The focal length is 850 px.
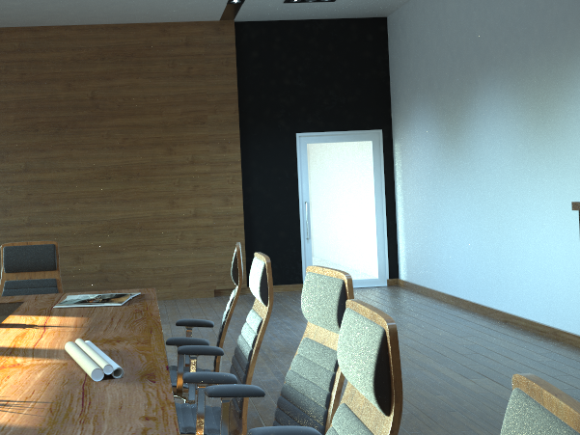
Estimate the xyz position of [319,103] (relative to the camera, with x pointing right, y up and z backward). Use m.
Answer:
(0.40, 1.56, -11.77)

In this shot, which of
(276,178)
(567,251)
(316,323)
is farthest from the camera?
(276,178)

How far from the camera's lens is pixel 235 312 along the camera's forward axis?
998 cm

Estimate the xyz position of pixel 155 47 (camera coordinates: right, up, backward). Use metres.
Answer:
(-1.79, 2.27, -11.26)

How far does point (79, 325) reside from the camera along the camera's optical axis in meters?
4.01

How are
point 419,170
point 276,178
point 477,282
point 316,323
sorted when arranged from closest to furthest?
point 316,323 < point 477,282 < point 419,170 < point 276,178

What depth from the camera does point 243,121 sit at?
1160cm

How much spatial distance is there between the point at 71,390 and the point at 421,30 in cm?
871

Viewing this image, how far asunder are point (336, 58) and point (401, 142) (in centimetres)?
147

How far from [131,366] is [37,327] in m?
1.18

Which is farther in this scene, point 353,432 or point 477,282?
point 477,282

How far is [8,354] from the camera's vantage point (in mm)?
3312

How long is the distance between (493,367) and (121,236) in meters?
6.05

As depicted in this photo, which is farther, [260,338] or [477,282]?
[477,282]

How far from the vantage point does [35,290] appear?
5.75 metres

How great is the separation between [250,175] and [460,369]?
18.7 feet

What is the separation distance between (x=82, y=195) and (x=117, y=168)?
1.91ft

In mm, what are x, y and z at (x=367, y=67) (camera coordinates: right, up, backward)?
(1055, 2074, -11876)

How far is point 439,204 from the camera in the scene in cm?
1029

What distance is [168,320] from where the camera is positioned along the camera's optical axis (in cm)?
948

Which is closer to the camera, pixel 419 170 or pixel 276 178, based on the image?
pixel 419 170

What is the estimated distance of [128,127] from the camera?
11.2 meters

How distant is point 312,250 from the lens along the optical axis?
11832 millimetres
